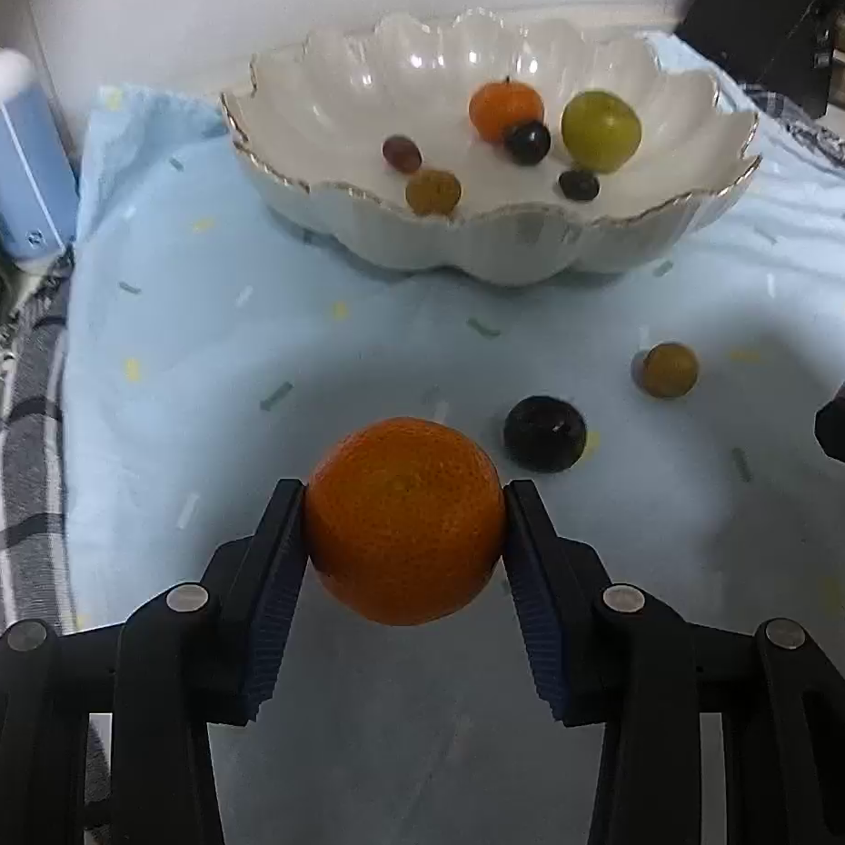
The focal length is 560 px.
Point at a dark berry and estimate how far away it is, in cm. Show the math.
Location: (544, 432)
Opposite edges: (503, 433), (586, 433)
Size in pixels = 586 - 503 = 83 px
Actual size ≈ 2.8 cm
Depth = focal length · actual size / size in pixels = 560 · 2.8 / 83 = 18.9 cm
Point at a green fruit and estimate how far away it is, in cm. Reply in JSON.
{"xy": [600, 125], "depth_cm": 28.0}
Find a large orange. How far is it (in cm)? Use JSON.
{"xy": [402, 502], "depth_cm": 10.1}
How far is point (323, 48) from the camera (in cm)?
33.1
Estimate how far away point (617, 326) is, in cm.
23.0
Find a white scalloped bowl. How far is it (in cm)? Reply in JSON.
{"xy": [322, 104], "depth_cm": 32.7}
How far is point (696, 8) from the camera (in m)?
0.437
